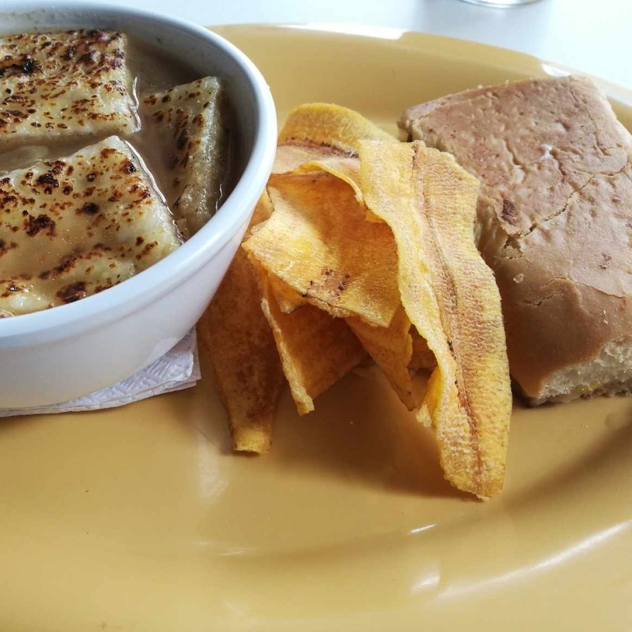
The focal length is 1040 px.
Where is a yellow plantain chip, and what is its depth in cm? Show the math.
Position in the image: (447, 304)
Endpoints: (407, 144), (494, 494)
Size in the image = sqrt((494 - 407)^2 + (494 - 144)^2) = 361 px
Actual size ≈ 11.7 cm
Depth = focal length * actual size / size in the image = 1040 * 11.7 / 361 = 33.7 cm
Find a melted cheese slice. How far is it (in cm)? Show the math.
Position in the image: (190, 148)
Endpoints: (185, 83), (197, 229)
Size in the image = sqrt((197 - 185)^2 + (229 - 83)^2) = 146 px
Actual size ≈ 4.7 cm
Depth = focal length * actual size / size in the image = 1040 * 4.7 / 146 = 33.5 cm
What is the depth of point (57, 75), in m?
0.354
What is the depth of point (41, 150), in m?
0.336
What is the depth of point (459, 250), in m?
0.350
